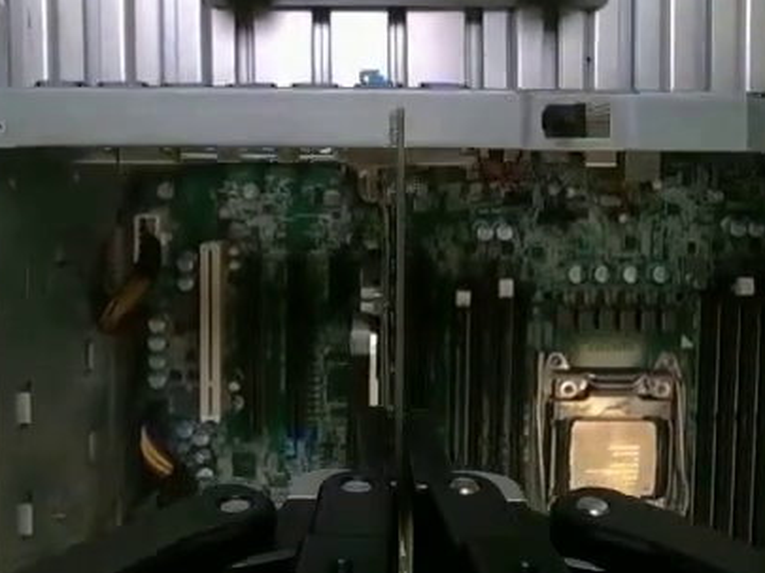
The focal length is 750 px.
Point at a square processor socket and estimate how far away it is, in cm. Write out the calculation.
Position in the image: (612, 452)
Opposite edges: (569, 459), (658, 459)
Apparent span = 658 - 569 = 89 px
Real span: about 4.4 cm
Depth = focal length * real span / apparent span = 750 * 4.4 / 89 = 37.1 cm
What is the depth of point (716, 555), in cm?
8.8
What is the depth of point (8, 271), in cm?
23.5
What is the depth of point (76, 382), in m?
0.295
